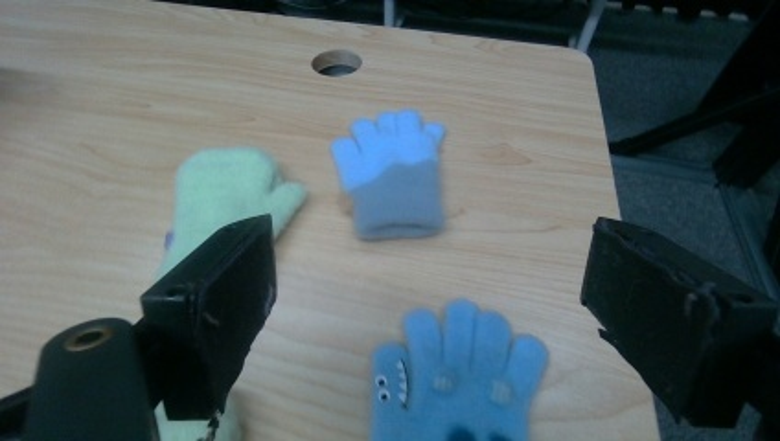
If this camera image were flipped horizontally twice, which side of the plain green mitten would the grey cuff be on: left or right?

right

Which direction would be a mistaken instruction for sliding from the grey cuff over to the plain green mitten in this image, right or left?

right

